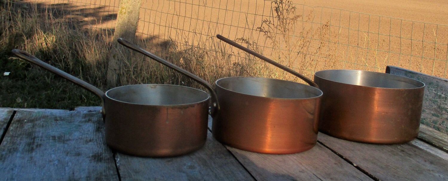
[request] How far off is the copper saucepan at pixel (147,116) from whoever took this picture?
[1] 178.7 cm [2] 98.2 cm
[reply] 2
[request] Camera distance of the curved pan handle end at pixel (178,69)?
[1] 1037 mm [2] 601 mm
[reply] 1
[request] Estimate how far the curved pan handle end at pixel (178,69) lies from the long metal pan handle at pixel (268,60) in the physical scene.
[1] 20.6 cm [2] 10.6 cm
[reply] 1
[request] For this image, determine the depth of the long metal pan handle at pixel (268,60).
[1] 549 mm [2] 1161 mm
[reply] 2
